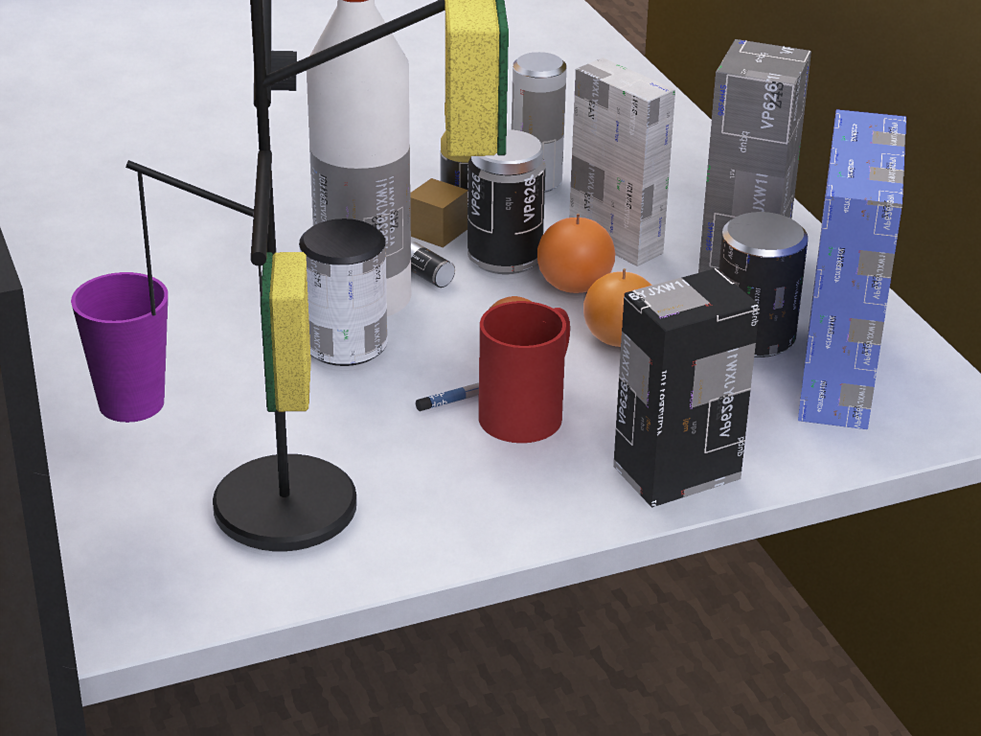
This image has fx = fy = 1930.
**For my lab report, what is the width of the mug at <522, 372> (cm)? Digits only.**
7

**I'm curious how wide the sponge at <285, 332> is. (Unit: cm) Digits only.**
3

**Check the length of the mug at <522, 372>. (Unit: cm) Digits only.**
12

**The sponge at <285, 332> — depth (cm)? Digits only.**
124

